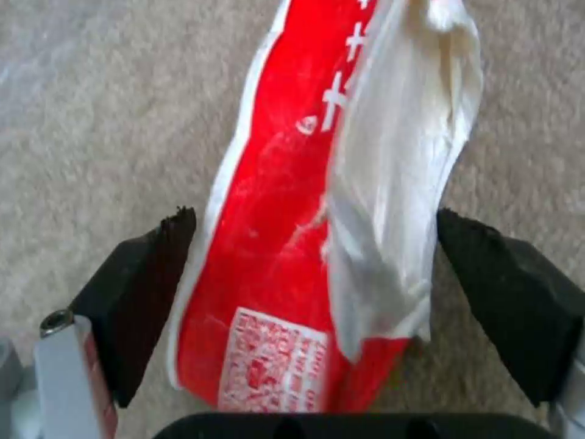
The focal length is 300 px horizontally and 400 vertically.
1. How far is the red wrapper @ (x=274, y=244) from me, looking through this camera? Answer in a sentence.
Relative to the camera, the red wrapper @ (x=274, y=244) sits at a depth of 4.0 inches.
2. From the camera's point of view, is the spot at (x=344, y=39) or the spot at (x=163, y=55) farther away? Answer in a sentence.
Of the two, the spot at (x=163, y=55) and the spot at (x=344, y=39), the farther is the spot at (x=163, y=55).
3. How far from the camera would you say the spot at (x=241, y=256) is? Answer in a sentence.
The distance between the camera and the spot at (x=241, y=256) comes out to 4.1 inches.
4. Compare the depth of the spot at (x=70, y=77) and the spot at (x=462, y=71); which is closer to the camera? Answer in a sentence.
In the comparison between the spot at (x=70, y=77) and the spot at (x=462, y=71), the closer to the camera is the spot at (x=462, y=71).
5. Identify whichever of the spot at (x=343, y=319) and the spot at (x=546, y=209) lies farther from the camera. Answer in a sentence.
Of the spot at (x=343, y=319) and the spot at (x=546, y=209), the more remote from the camera is the spot at (x=546, y=209).
